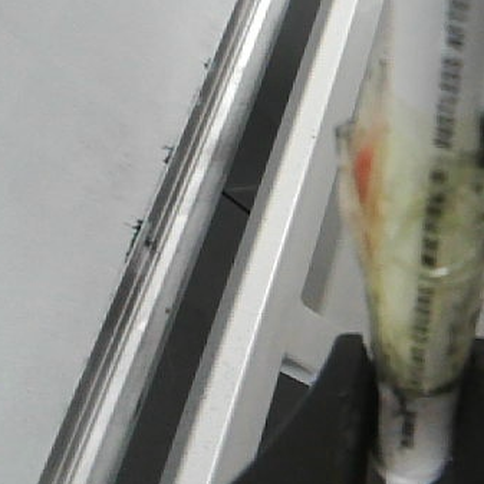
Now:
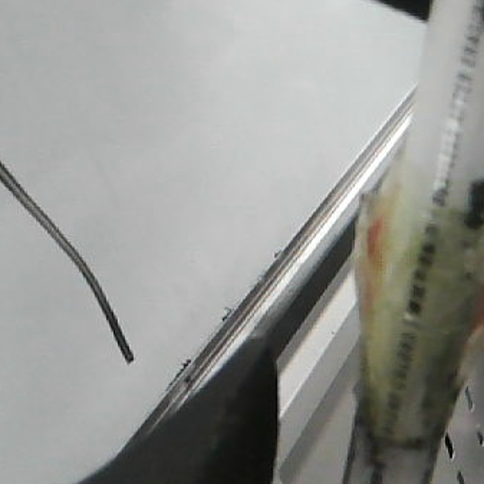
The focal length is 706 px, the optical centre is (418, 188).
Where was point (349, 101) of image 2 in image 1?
out of view
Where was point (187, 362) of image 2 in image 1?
[139, 223]
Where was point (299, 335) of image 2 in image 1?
[275, 150]
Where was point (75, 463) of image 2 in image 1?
[39, 377]
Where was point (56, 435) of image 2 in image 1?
out of view
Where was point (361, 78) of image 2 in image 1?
out of view
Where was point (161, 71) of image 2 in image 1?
out of view
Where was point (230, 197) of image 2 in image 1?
[111, 6]
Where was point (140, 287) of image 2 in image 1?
[29, 156]
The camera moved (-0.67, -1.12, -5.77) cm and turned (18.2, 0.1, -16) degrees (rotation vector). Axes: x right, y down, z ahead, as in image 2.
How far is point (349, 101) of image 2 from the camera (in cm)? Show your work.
Match in image 1: out of view, so can't triangulate
Estimated depth ≈ 33.1 cm
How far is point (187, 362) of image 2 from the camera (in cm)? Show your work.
Match in image 1: (139, 223)
Lens distortion: small
Without the rotation = (139, 223) rotated by (-18.2, -0.1, 16) degrees = (92, 371)
Disparity in x = 92 - 187 = -95 px
Pixels from centre = 92 - 418 = -326 px
Depth = (focal length * move right - pixels from centre * move ahead) / disparity = (706 * (-0.67) - (-326) * (-5.77)) / (-95) = (-473.02 - 1881.02) / (-95) = -2354.04 / (-95) = 24.8 cm
